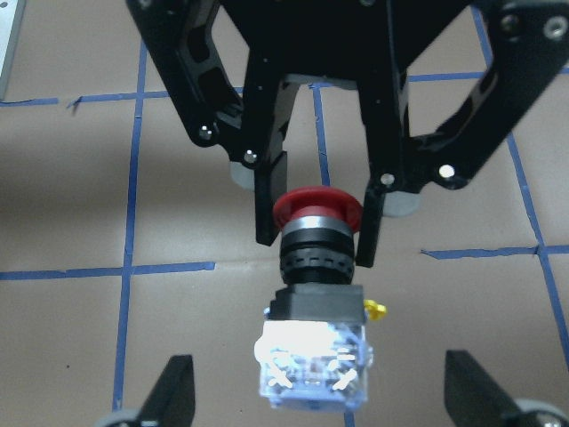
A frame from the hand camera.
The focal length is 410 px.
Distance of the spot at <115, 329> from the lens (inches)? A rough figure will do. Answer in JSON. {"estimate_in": 18}
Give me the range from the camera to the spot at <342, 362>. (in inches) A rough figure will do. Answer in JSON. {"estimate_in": 5}
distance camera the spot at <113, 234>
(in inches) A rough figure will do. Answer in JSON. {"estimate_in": 19}
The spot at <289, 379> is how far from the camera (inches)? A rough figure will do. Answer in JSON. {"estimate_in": 5}
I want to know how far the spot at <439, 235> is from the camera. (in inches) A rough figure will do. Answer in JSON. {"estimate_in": 19}
